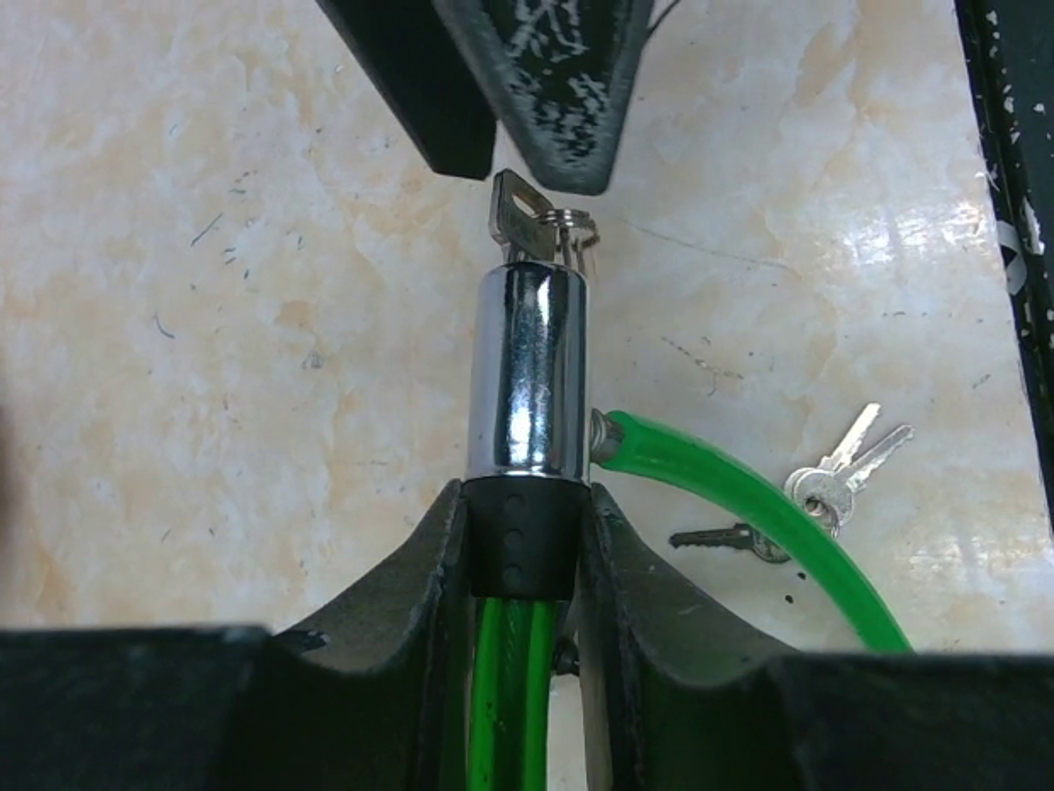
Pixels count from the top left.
Query: Hey, how wide's the cylinder at [531, 330]? Give it in centimeters.
Result: 1.9cm
Query: Roughly how long would you say the cylinder at [531, 330] is? Give it in centimeters.
Result: Roughly 3.7cm at its longest.
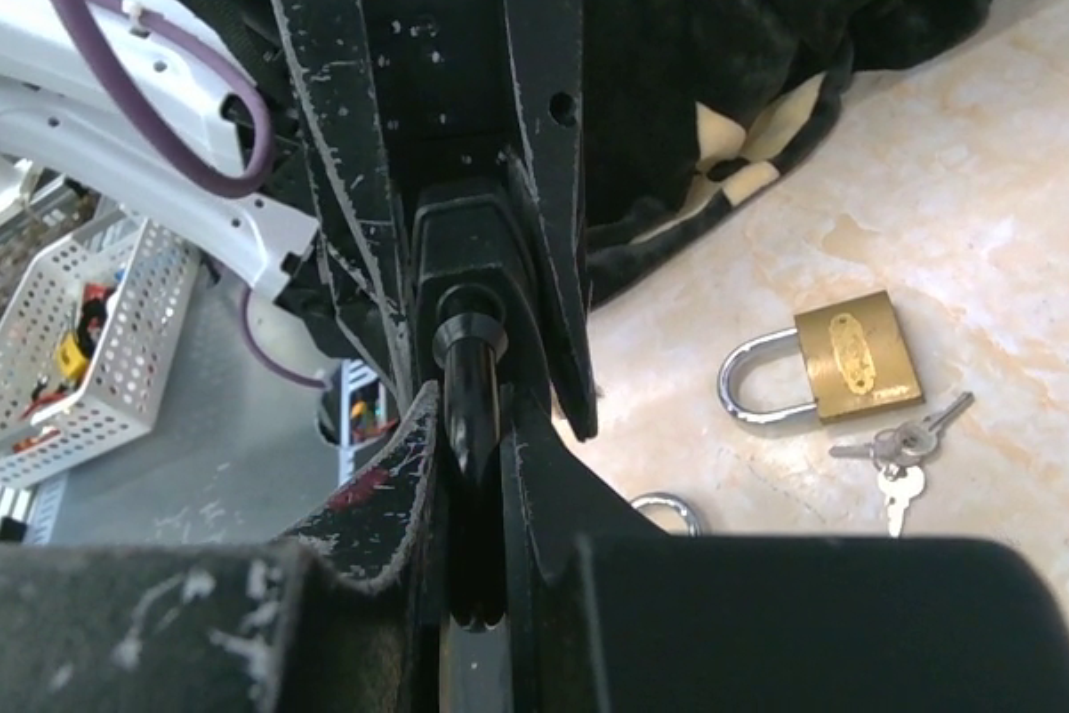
Query: Roughly how long would you say the brass padlock is? Give it in centimeters.
Result: Roughly 10.0cm at its longest.
